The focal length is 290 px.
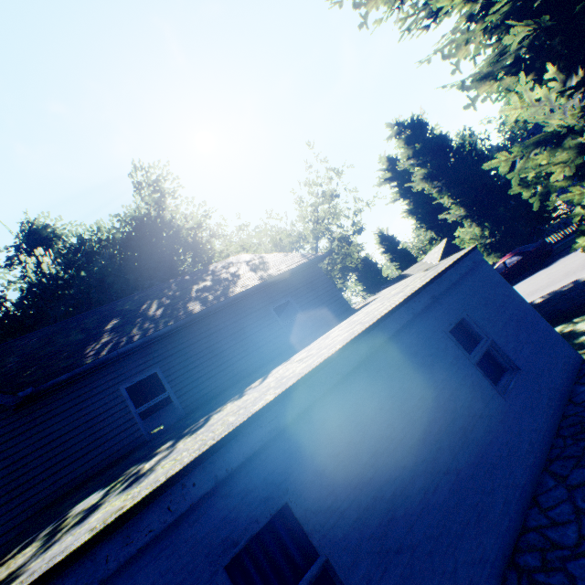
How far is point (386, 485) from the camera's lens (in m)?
3.79

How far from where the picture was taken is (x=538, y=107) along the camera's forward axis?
223 inches

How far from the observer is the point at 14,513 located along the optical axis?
234 inches

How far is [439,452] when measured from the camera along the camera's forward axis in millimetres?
4293

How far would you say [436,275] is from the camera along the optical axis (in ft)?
20.4

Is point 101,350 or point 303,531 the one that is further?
point 101,350

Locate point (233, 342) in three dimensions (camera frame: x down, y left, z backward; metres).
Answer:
(1.59, 1.88, -9.35)

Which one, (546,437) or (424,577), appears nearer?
(424,577)

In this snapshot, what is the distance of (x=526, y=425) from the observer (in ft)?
16.8

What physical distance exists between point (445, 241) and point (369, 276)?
43.3ft

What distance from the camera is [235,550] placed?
296cm

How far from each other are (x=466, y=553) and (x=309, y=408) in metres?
2.64

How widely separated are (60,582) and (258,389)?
301cm

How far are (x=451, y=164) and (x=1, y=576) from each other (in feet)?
94.3

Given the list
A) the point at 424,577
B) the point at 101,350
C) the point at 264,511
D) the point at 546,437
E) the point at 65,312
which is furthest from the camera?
the point at 65,312

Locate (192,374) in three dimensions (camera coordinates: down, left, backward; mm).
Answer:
(2362, 2890, -8445)

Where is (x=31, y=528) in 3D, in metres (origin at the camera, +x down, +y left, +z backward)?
(3.79, 4.19, -4.69)

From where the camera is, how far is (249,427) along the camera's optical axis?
11.6 ft

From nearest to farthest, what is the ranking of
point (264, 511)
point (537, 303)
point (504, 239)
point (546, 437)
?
point (264, 511), point (546, 437), point (537, 303), point (504, 239)

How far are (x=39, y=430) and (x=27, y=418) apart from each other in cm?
40

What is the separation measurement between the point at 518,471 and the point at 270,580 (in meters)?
4.05

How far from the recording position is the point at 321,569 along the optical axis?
3156 millimetres

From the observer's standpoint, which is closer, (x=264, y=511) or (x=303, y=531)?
(x=264, y=511)
